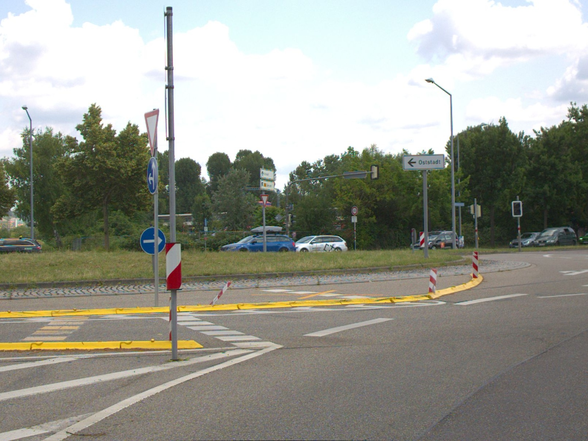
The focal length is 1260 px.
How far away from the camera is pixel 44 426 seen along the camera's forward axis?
9.32m

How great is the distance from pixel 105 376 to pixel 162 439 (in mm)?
3525

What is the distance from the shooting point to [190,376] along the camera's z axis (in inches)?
493

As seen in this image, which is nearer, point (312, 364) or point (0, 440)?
point (0, 440)

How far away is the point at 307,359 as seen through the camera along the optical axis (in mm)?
13706

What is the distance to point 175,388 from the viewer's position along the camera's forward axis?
1131 centimetres

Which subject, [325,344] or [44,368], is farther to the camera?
[325,344]

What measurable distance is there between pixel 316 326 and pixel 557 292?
829 cm

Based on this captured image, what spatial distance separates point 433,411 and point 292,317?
349 inches

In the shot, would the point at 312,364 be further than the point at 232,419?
Yes

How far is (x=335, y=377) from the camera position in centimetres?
1218

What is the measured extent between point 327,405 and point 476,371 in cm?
297

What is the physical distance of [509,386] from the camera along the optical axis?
11723 mm

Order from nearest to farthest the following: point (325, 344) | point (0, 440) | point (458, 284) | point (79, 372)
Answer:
point (0, 440) → point (79, 372) → point (325, 344) → point (458, 284)

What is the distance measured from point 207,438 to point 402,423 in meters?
1.56

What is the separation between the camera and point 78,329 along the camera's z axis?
17022 millimetres

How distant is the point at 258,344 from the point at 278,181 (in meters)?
55.2

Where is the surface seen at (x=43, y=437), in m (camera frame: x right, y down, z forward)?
(-1.76, 1.52, 8.84)

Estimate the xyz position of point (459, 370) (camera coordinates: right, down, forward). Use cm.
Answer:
(169, 152, 1286)

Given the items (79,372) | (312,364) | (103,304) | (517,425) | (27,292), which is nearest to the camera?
(517,425)

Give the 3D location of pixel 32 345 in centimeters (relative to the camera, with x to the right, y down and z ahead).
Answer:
(-294, 140, 1410)

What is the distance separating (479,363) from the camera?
13.5m

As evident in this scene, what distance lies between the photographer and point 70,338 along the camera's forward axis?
51.7 feet
